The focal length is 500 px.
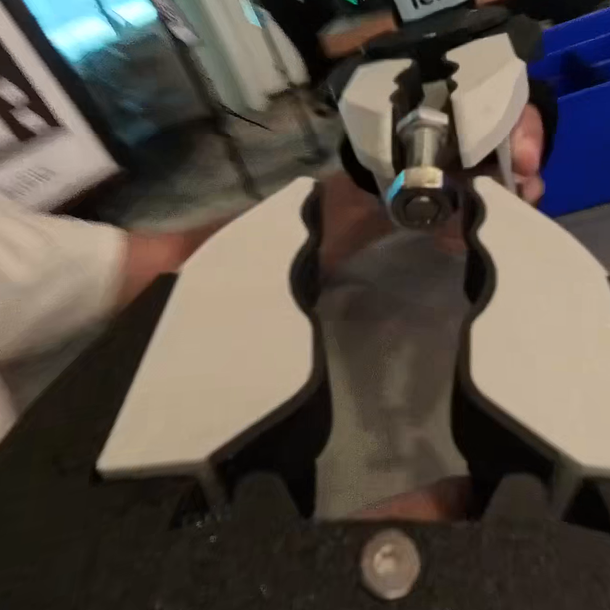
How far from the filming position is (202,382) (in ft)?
0.26

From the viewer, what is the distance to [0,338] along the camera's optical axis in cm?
45.5

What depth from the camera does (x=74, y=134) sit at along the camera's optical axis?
679 millimetres

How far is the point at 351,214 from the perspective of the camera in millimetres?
362

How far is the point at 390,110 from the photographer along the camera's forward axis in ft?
0.48

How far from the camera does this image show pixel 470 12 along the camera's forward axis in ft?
0.71

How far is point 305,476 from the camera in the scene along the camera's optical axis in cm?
29.9

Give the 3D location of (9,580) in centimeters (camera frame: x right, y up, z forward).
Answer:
(-2.9, -2.7, 6.4)

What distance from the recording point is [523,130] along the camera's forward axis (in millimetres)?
162

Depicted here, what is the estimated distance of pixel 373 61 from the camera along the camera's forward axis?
20.8 cm

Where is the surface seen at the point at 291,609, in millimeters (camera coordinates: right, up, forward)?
(0, -27, 53)
